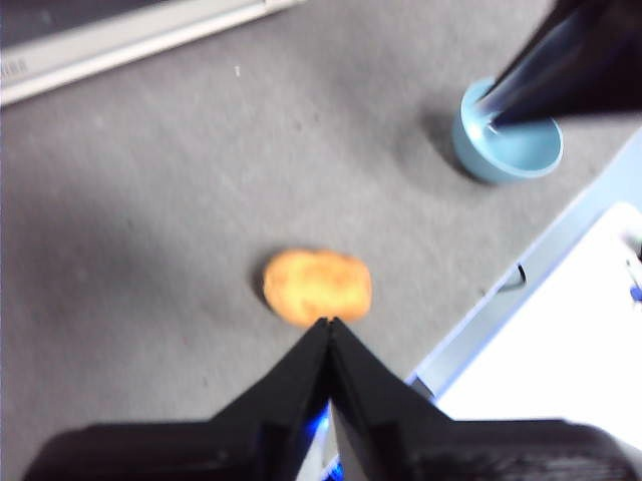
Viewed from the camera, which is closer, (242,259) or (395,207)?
(242,259)

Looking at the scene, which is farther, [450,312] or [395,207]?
[395,207]

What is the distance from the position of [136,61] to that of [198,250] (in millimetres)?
207

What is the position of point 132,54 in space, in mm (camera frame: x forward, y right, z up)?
(416, -178, 170)

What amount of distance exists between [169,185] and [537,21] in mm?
572

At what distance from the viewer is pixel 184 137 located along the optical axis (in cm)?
43.0

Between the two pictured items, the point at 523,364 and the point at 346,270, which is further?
the point at 523,364

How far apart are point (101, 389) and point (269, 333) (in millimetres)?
129

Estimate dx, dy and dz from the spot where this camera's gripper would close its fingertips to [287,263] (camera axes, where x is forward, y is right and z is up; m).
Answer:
(0.255, -0.035, 0.011)

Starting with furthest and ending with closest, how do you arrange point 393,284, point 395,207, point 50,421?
point 395,207, point 393,284, point 50,421

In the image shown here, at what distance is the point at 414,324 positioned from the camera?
42.0 centimetres

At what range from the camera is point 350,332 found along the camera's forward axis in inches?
4.69

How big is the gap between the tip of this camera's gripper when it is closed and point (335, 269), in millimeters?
261

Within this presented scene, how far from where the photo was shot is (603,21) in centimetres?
21.4

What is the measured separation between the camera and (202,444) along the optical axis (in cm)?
5.4

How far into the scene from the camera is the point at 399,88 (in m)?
0.531

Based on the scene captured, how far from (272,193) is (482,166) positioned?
0.711 feet

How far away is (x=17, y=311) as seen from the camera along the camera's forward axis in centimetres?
33.7

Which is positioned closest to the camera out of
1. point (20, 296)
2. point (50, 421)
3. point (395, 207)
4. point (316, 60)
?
point (50, 421)

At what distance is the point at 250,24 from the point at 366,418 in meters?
0.514

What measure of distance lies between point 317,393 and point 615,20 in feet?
0.716

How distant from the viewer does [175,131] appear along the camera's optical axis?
0.430 meters

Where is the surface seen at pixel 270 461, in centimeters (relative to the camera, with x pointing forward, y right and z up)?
(6.2, -0.8, -3.0)

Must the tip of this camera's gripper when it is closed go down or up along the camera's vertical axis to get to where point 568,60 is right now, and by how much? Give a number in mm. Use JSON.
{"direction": "up", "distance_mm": 121}

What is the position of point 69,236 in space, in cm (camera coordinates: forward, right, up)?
(36.7, -20.7, 0.3)

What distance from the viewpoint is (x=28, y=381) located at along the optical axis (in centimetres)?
32.2

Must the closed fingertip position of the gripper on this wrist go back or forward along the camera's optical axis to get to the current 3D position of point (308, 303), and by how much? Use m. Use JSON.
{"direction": "forward", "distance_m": 0.246}
